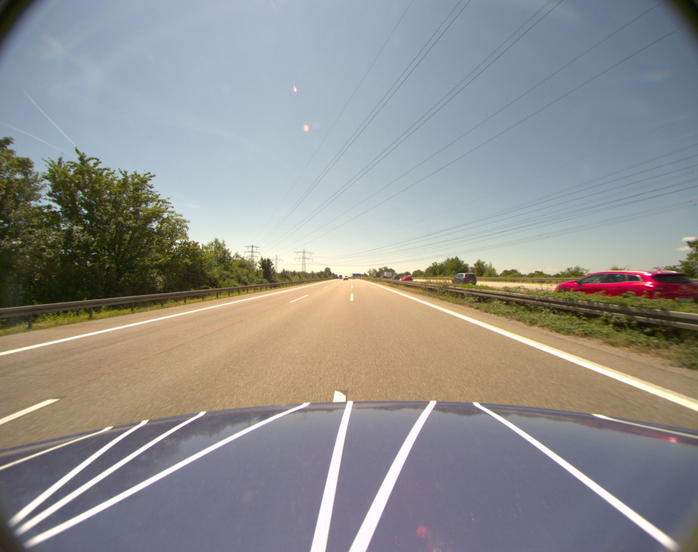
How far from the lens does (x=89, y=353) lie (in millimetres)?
5860

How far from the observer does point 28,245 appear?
12402mm

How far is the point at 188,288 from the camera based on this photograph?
2202 centimetres

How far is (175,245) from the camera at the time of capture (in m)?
21.8

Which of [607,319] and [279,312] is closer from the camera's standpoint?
[607,319]

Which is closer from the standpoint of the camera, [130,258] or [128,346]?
[128,346]

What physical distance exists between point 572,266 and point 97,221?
155 feet

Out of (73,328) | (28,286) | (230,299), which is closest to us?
(73,328)

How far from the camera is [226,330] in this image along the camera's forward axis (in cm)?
807

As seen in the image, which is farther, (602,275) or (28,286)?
(602,275)

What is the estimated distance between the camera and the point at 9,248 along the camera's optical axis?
10689mm

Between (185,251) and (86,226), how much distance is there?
23.5 feet

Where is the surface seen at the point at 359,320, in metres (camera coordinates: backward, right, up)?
(-9.03, 0.33, -1.52)

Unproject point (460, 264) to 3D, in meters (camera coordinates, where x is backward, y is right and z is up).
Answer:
(-76.41, 34.35, 4.62)

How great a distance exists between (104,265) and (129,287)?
8.23ft

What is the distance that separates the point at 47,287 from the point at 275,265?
3360 centimetres

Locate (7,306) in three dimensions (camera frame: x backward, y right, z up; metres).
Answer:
(-10.63, -14.86, -1.20)

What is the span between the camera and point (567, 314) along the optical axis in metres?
7.04

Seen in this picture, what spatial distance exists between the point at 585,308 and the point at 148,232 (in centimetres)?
2534

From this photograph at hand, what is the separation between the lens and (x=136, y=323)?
9795 millimetres

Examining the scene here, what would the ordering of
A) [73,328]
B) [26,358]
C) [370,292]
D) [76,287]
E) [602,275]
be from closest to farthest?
1. [26,358]
2. [73,328]
3. [76,287]
4. [370,292]
5. [602,275]

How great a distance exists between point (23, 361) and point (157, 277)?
16416mm

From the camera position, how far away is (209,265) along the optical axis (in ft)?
90.1
